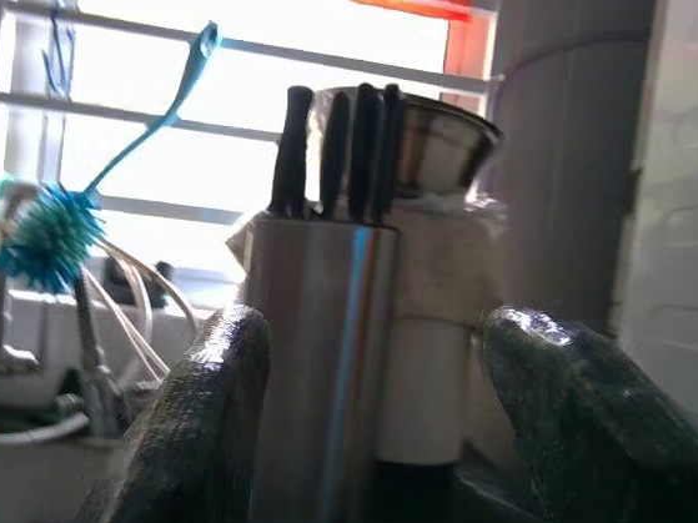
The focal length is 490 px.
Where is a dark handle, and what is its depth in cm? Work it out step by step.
Pixel: (291, 155)
Opposite edges: (285, 214), (301, 87)
Apparent span = sqrt((301 - 285)**2 + (214 - 87)**2) = 128 px
Actual span ~ 9.2 cm
Depth = focal length * actual span / apparent span = 490 * 9.2 / 128 = 35.2 cm
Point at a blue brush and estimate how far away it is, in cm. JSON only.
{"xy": [46, 249], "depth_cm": 37.8}
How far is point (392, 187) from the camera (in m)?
0.366
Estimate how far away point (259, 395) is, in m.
0.087
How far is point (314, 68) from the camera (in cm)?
60.4
